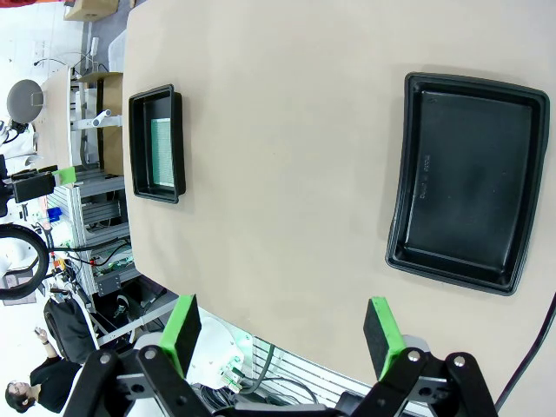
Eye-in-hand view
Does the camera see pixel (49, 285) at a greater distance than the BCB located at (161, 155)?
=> Yes.
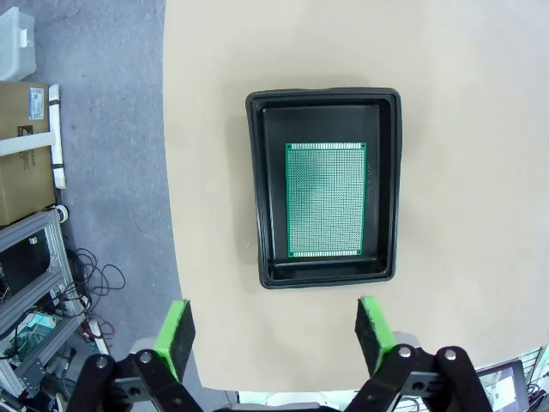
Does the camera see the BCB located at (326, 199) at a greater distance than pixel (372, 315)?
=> Yes.
